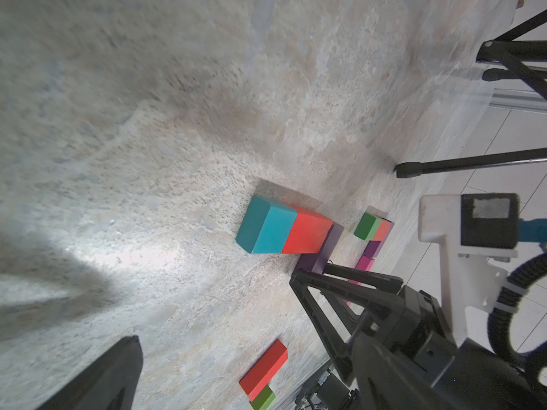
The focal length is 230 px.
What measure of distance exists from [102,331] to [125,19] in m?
0.111

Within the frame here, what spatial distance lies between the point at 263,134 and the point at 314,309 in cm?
14.0

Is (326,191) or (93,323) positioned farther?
(326,191)

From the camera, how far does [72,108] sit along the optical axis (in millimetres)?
60

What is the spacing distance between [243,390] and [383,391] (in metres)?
0.204

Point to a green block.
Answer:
(367,225)

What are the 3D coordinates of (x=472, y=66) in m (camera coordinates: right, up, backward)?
(0.280, 0.184, -0.370)

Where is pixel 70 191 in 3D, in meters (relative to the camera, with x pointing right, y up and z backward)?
(-0.065, 0.004, -0.066)

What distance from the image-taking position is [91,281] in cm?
8.1

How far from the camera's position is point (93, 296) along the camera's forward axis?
83 mm

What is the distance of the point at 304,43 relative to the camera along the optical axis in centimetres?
11.6

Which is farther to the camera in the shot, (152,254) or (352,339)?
(352,339)

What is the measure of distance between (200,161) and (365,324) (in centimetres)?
16.5

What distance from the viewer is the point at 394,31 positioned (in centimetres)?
17.2

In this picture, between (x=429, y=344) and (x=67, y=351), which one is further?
(x=429, y=344)

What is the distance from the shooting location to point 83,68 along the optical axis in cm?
5.9

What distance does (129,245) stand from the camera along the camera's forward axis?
0.087m

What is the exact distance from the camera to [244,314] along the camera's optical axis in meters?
0.179

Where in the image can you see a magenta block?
(364, 263)
